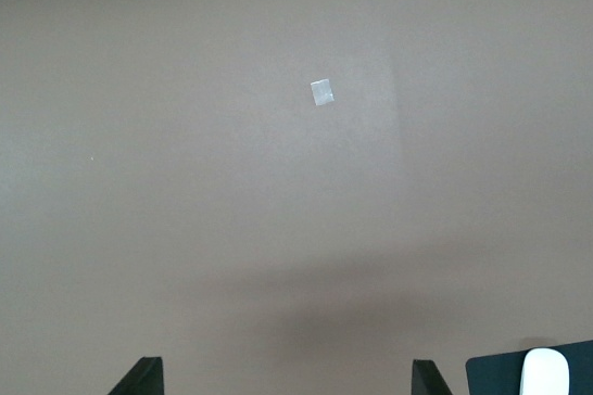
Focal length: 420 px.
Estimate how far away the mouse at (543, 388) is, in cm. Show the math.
Real size ≈ 6.1 cm
Edges: (520, 387), (569, 391)
Size in pixels = √((569 − 520)² + (391 − 387)²) = 49 px
Depth = focal length × real size ÷ size in pixels = 420 × 6.1 ÷ 49 = 52.3 cm
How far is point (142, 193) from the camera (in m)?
0.57
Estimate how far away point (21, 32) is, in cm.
55.7
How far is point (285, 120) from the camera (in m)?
0.55
